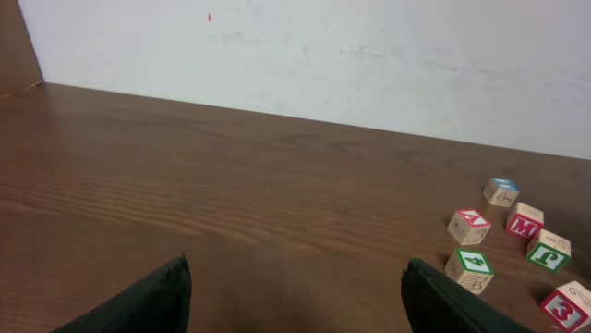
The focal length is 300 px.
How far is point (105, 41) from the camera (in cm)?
56.2
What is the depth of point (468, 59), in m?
0.53
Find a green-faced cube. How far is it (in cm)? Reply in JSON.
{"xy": [548, 248], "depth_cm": 32.9}
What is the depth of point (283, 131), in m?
0.55
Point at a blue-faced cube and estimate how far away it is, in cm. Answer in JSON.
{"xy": [501, 190], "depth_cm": 41.9}
